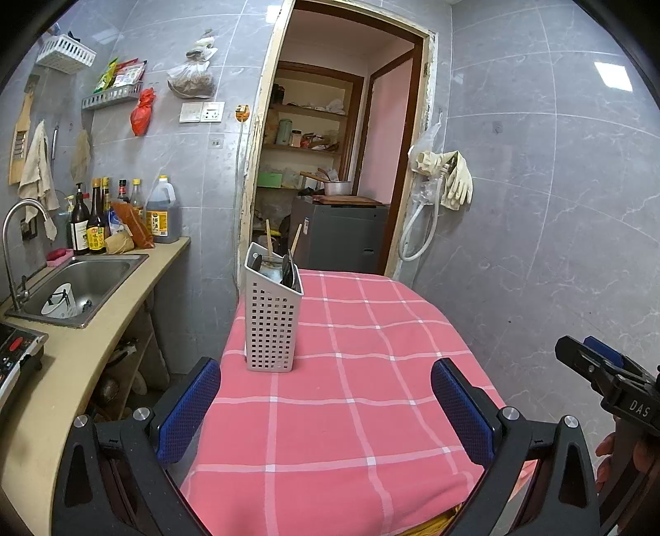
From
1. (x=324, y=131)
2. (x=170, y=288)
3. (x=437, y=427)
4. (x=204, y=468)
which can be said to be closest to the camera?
(x=204, y=468)

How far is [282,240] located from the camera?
2.041 metres

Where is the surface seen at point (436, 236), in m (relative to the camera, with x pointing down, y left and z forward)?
(-0.238, -0.511, 1.091)

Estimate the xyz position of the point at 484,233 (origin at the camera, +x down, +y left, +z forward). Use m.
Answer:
(-0.204, -0.597, 0.810)

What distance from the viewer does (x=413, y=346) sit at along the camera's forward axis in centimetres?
47.1

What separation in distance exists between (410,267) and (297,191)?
1.365 metres

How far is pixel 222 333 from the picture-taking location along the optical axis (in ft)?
3.707

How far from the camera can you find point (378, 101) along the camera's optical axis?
5.248 feet

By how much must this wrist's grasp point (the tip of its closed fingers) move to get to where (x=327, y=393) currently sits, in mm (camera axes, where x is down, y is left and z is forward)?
(114, -2, 205)

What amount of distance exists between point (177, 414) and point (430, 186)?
108.1cm

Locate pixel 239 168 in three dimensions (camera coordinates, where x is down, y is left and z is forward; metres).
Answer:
(-0.453, 0.333, 0.851)

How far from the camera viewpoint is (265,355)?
1.159 ft

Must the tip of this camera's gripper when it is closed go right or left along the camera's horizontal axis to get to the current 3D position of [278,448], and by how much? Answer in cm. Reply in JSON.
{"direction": "left", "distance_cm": 5.2}

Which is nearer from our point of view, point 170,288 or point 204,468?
point 204,468

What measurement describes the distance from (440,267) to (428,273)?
9.2 centimetres

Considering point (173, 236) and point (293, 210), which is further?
point (293, 210)

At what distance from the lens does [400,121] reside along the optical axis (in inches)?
53.14

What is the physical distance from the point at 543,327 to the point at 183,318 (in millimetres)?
1411

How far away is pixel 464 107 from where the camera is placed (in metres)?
0.796

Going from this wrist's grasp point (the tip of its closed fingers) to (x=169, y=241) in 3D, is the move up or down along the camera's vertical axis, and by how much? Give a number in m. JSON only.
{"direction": "up", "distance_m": 0.202}

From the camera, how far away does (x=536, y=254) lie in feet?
1.960

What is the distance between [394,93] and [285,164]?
1.141 meters

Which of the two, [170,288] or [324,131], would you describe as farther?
[324,131]

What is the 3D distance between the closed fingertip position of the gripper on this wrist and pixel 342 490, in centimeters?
17.4

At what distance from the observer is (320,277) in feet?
2.281

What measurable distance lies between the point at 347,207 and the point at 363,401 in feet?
4.132

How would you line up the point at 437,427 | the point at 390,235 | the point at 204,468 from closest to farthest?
the point at 204,468 < the point at 437,427 < the point at 390,235
